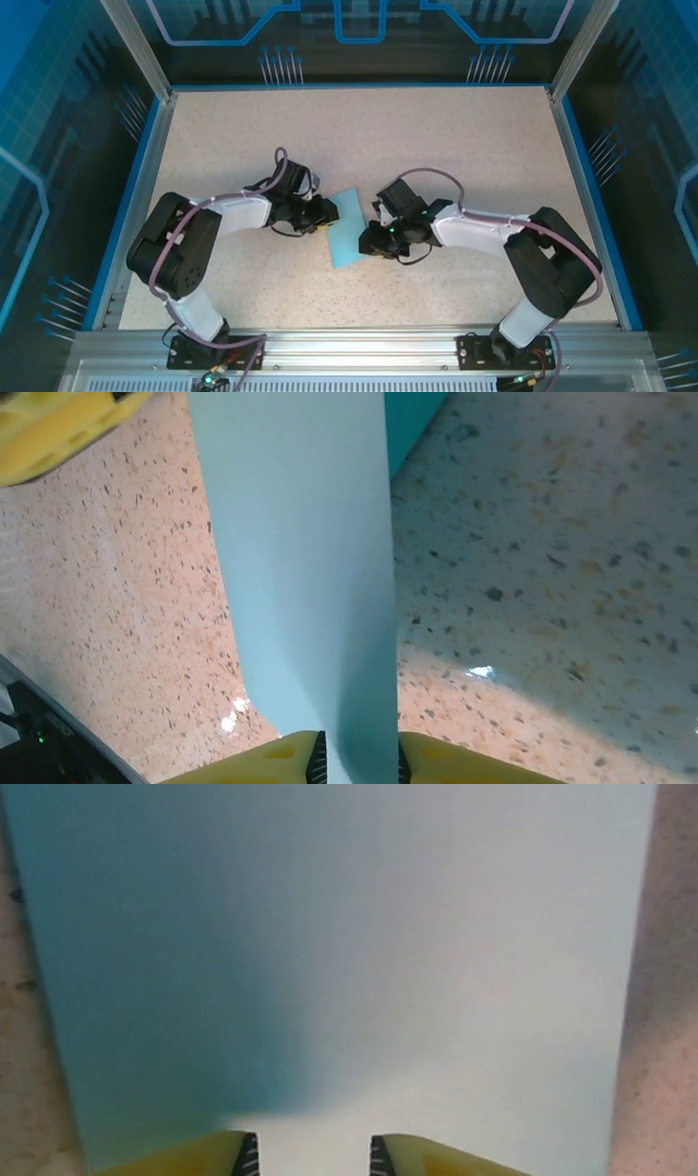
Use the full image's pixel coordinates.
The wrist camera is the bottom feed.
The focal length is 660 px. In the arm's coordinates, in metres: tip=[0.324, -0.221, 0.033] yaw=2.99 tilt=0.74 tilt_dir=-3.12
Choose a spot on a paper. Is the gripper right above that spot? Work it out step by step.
Paper: at (321, 840)
Where the gripper would land: (233, 1100)
Offset right in the picture ≈ 0.017 m
Offset up in the picture ≈ 0.041 m
Picture right, in the arm's axes = (cos(yaw), sin(yaw)) = (cos(2.99), sin(2.99)) = (-0.989, 0.151)
Picture up, in the arm's axes = (-sin(yaw), cos(yaw)) = (-0.151, -0.989)
Move = offset right × picture right + offset up × picture up = 0.017 × (-0.989, 0.151) + 0.041 × (-0.151, -0.989) = (-0.023, -0.038) m
New position = tip + move = (0.324, -0.221) + (-0.023, -0.038) = (0.301, -0.259) m
Distance to move = √((-0.023)² + (-0.038)²) = 0.044 m
Lined up (within 0.02 m)? 0.044 ≥ 0.02, so no
